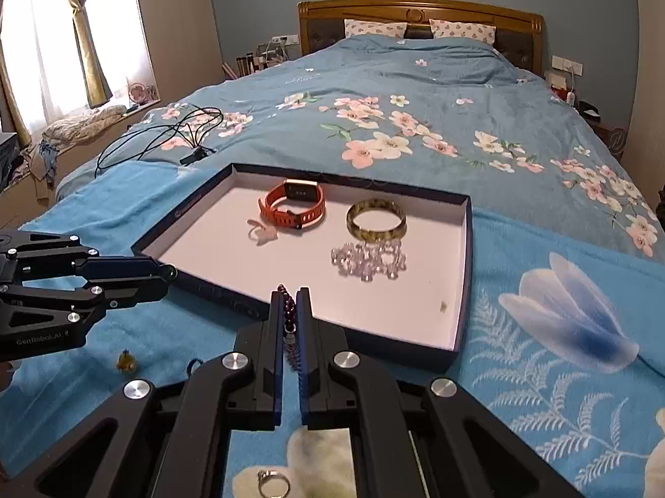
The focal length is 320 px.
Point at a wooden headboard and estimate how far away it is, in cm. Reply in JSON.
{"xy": [519, 29], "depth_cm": 128.0}
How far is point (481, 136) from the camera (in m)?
0.70
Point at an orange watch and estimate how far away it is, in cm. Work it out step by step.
Pixel: (291, 189)
Endpoints: (259, 199), (325, 207)
Apparent size = sqrt((325 - 259)^2 + (207 - 199)^2) = 66 px
Physical size: about 7.3 cm
Distance from the camera = focal length * physical size / apparent size = 320 * 7.3 / 66 = 35.4 cm
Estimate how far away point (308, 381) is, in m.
0.08
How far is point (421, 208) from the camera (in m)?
0.31
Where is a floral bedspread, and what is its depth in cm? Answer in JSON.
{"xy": [496, 145], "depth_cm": 65.7}
